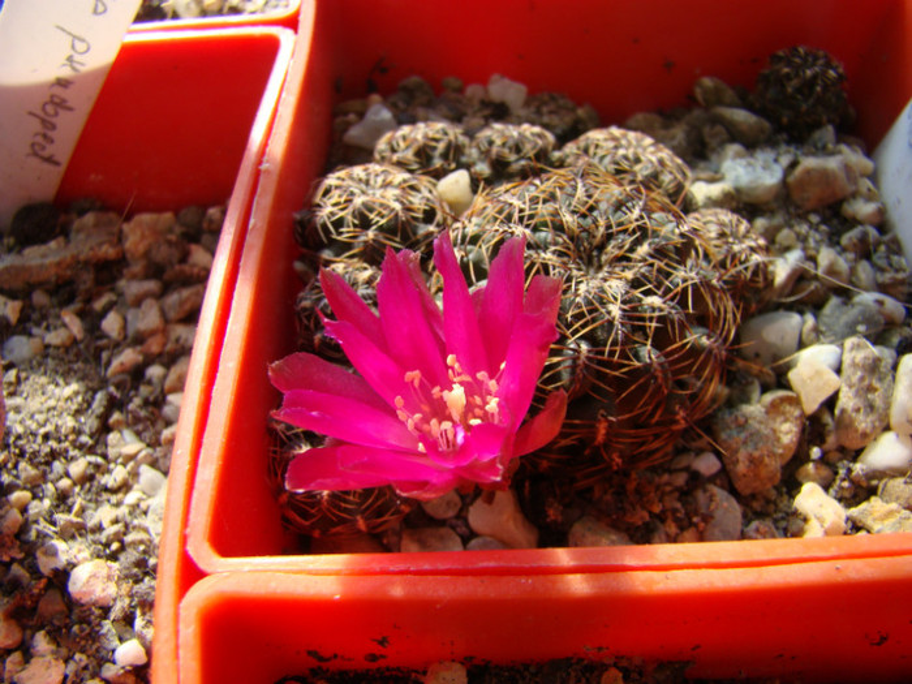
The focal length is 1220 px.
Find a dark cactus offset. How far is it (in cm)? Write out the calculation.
Pixel: (803, 91)
Endpoints: (757, 78), (848, 104)
Apparent size = √((848 - 757)² + (104 - 78)²) = 95 px
True size ≈ 1.1 cm
Distance = focal length × true size / apparent size = 1220 × 1.1 / 95 = 14.1 cm
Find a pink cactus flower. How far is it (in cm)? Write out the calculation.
Pixel: (426, 379)
Endpoints: (285, 476), (559, 301)
Apparent size = √((559 - 285)² + (476 - 301)²) = 325 px
True size ≈ 2.8 cm
Distance = focal length × true size / apparent size = 1220 × 2.8 / 325 = 10.5 cm
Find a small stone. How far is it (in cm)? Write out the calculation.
Pixel: (863, 394)
Endpoints: (859, 448), (865, 340)
Apparent size = √((865 - 859)² + (448 - 340)²) = 108 px
True size ≈ 1.1 cm
Distance = focal length × true size / apparent size = 1220 × 1.1 / 108 = 12.4 cm
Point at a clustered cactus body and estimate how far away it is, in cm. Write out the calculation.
Pixel: (572, 236)
Endpoints: (314, 193), (732, 334)
Apparent size = √((732 - 314)² + (334 - 193)²) = 441 px
True size ≈ 4.2 cm
Distance = focal length × true size / apparent size = 1220 × 4.2 / 441 = 11.6 cm
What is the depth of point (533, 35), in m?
0.15
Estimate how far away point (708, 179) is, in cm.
14.5
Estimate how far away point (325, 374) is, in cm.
10.7
